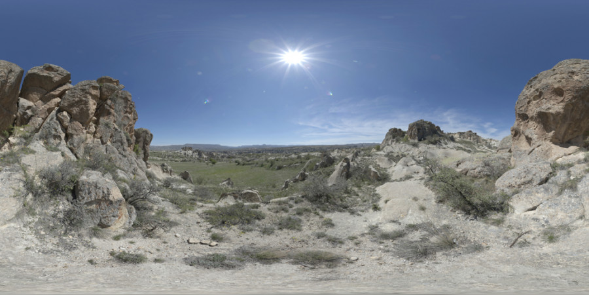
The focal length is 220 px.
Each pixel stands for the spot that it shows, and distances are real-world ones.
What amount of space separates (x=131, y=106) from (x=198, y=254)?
18.9 meters

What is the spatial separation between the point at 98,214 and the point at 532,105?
24174mm

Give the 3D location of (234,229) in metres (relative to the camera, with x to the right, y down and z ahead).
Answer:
(-2.99, 4.09, 11.14)

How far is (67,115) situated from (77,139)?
1583 millimetres

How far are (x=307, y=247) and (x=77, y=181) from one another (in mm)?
9866

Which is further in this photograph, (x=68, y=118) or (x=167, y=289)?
(x=68, y=118)

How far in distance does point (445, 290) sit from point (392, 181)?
15.5 metres

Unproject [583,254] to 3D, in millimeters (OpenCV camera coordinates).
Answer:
(8177, 3028, 6324)

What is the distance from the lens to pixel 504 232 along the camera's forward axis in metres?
8.65

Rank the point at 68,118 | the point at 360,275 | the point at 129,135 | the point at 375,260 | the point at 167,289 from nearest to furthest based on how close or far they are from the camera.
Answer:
the point at 167,289, the point at 360,275, the point at 375,260, the point at 68,118, the point at 129,135

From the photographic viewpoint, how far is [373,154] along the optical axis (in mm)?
37344

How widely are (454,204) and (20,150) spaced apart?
69.1 feet

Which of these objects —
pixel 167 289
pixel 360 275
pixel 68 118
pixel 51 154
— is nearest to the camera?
pixel 167 289

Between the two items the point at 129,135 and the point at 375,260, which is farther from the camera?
the point at 129,135

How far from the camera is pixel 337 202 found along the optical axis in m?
15.6

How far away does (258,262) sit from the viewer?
7.90 meters

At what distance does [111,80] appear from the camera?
54.7 ft

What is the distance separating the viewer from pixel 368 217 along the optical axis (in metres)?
13.3

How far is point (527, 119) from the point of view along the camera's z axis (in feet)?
48.8

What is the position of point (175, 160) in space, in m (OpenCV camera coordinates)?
(-41.69, 4.68, 78.00)

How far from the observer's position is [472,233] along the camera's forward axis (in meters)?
9.39

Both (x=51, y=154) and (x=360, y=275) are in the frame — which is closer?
(x=360, y=275)

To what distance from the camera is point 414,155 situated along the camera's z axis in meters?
35.3
